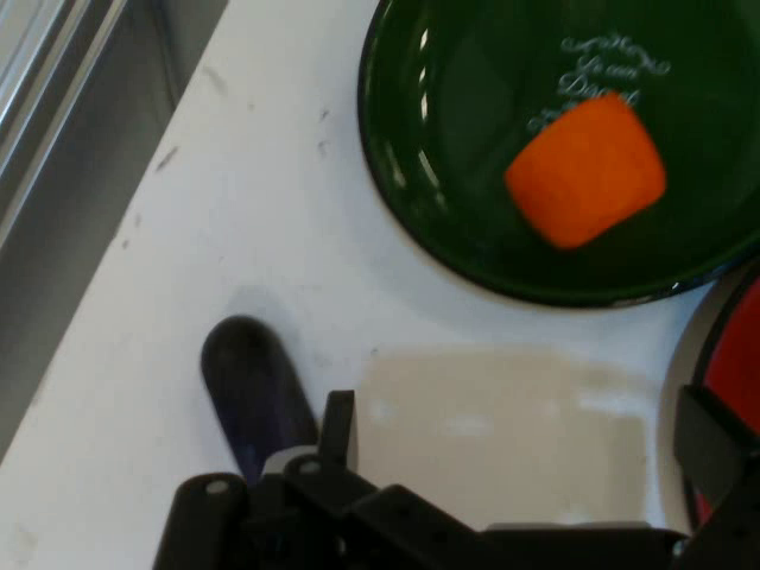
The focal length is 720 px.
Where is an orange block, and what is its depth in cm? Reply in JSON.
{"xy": [591, 171], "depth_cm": 30.0}
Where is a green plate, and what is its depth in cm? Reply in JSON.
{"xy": [463, 80], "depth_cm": 37.9}
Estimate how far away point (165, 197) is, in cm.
42.4
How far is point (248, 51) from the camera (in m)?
0.425
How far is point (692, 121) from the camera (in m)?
0.346
